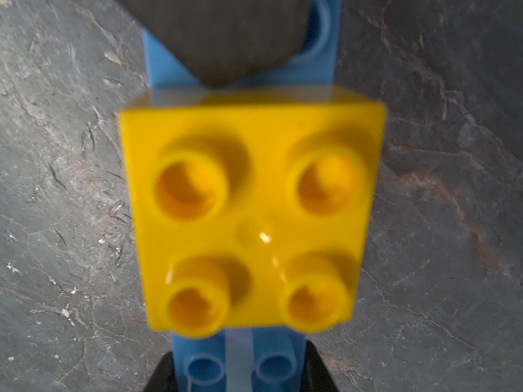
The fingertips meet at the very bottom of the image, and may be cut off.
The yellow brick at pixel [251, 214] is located 7.1 cm from the end effector's fingertips.
